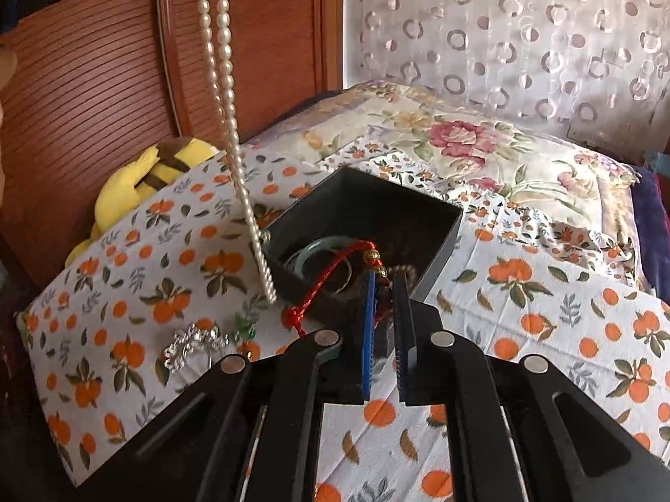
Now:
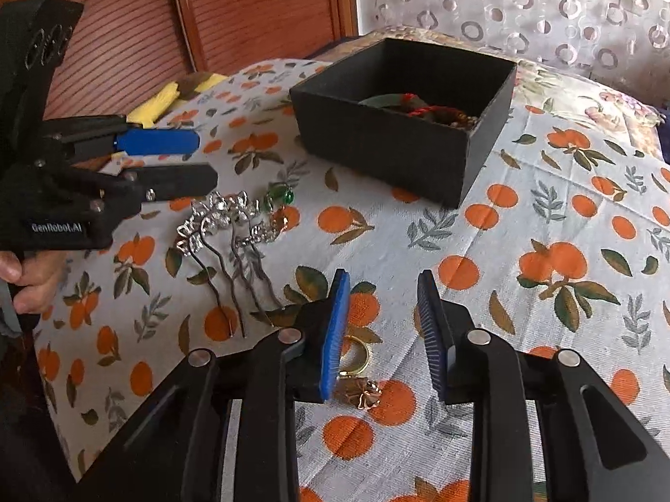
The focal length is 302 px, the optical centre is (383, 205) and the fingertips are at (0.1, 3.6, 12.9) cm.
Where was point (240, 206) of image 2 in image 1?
[213, 338]
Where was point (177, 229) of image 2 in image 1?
[164, 350]
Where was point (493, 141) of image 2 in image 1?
[433, 281]
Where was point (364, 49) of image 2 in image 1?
[324, 178]
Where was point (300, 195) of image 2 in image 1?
[260, 332]
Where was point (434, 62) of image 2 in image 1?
[386, 198]
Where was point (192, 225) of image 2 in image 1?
[176, 348]
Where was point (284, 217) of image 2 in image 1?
[248, 351]
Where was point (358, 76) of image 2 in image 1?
[316, 207]
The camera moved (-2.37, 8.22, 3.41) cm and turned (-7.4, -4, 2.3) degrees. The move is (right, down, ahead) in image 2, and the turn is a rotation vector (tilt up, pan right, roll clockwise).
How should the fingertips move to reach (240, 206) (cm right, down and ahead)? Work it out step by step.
Same point in image 1: (213, 338)
Lens distortion: too large to triangulate
Depth by eye ≈ 18.2 cm
Right of the camera ≈ -9.4 cm
Down from the camera ≈ 0.1 cm
From the fingertips = (right, down, depth) - fingertips = (-9.4, 0.1, 18.2) - (0.1, 3.6, 12.9) = (-9.5, -3.5, 5.3) cm
Between the fingers? no
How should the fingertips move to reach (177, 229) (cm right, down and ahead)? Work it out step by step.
Same point in image 1: (164, 350)
Lens distortion: too large to triangulate
Depth by eye ≈ 16.2 cm
Right of the camera ≈ -13.4 cm
Down from the camera ≈ 1.6 cm
From the fingertips = (right, down, depth) - fingertips = (-13.4, 1.6, 16.2) - (0.1, 3.6, 12.9) = (-13.5, -2.0, 3.3) cm
Between the fingers? no
